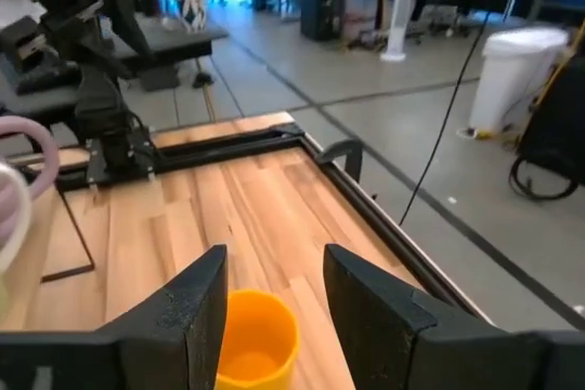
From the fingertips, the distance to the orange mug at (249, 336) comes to 265 mm.
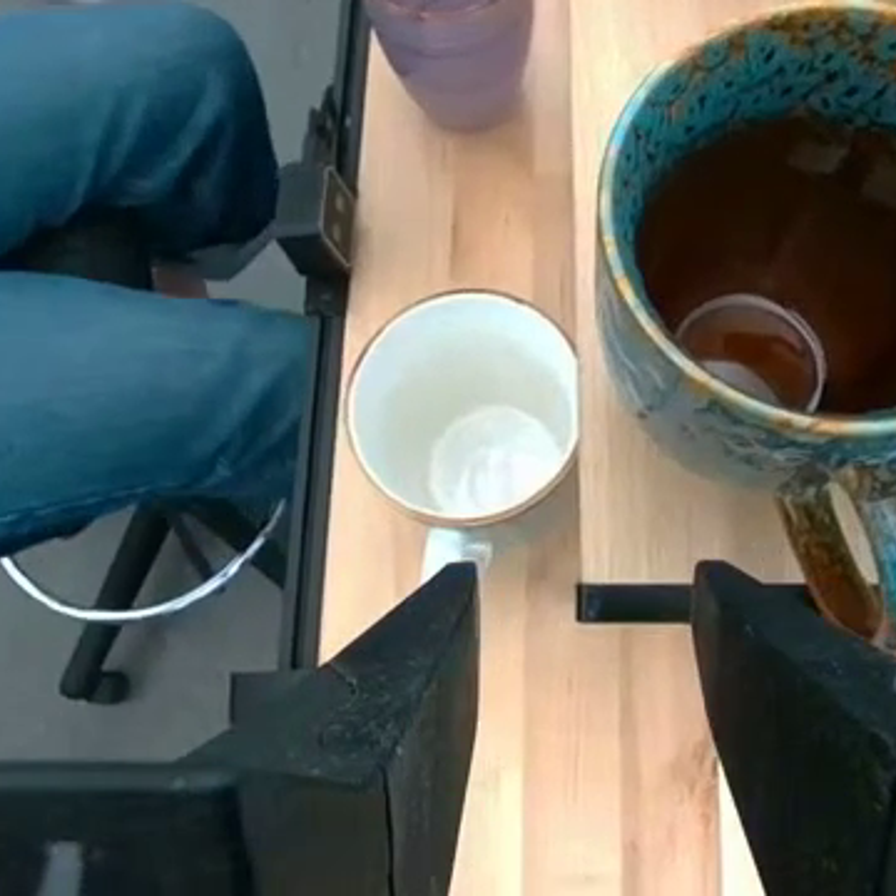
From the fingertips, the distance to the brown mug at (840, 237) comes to 162 mm.
